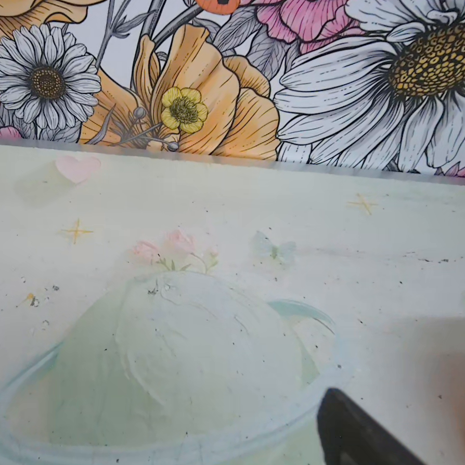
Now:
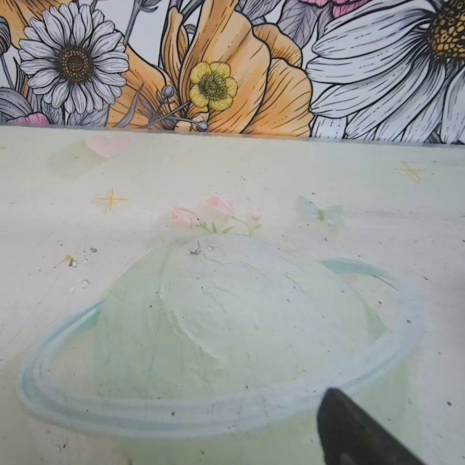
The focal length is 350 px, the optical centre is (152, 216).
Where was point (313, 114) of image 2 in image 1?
[280, 140]
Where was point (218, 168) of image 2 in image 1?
[183, 198]
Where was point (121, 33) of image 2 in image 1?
[93, 55]
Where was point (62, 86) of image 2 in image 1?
[34, 102]
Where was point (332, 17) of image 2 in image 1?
[299, 53]
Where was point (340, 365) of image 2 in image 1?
[272, 411]
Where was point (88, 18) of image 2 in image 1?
[60, 40]
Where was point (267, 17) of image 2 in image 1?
[237, 49]
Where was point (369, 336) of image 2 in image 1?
[302, 381]
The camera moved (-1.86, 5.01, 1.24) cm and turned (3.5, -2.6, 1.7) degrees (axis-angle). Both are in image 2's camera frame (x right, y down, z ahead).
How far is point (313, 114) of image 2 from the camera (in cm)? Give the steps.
Match in image 1: (280, 140)
Lens distortion: small, but non-square pixels can throw off triangulation
Depth ≈ 43.5 cm
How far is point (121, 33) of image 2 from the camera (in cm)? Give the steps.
Match in image 1: (93, 55)
Lens distortion: small, but non-square pixels can throw off triangulation
Depth ≈ 39.3 cm
